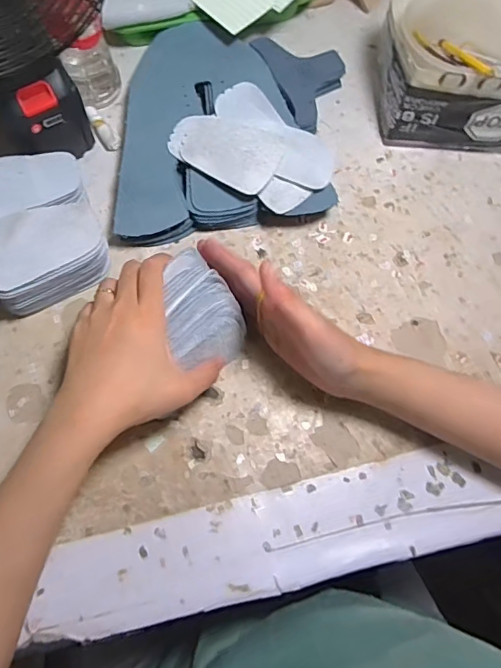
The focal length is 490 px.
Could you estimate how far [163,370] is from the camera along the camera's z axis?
1.146ft

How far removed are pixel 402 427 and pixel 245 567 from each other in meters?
0.153

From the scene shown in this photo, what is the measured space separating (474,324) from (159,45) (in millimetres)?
410

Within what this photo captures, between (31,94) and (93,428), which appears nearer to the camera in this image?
(93,428)

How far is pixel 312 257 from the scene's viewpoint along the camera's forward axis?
45.5 centimetres

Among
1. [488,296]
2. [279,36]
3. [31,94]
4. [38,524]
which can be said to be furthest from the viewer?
[279,36]

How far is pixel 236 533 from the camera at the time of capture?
1.276ft

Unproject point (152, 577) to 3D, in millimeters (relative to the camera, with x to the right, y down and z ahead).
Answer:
(-72, 161, 378)

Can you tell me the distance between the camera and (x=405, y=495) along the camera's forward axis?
406 millimetres

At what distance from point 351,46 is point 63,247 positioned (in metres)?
0.404

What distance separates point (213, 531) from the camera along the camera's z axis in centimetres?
38.7

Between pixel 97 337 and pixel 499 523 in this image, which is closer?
pixel 97 337

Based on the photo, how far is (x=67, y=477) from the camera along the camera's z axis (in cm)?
32.1

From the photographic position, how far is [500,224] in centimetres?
47.3

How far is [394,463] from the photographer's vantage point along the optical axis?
41.2 centimetres

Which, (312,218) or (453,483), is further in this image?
(312,218)

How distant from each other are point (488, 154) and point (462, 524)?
0.333 metres

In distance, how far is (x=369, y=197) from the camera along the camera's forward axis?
1.565ft

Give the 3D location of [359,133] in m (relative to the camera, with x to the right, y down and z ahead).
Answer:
(0.112, -0.212, 0.498)

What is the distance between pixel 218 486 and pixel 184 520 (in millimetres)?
33

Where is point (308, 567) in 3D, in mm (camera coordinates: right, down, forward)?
(36, 153, 389)

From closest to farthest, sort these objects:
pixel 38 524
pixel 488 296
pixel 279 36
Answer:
1. pixel 38 524
2. pixel 488 296
3. pixel 279 36

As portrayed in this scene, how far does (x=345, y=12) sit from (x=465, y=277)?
35.6 cm
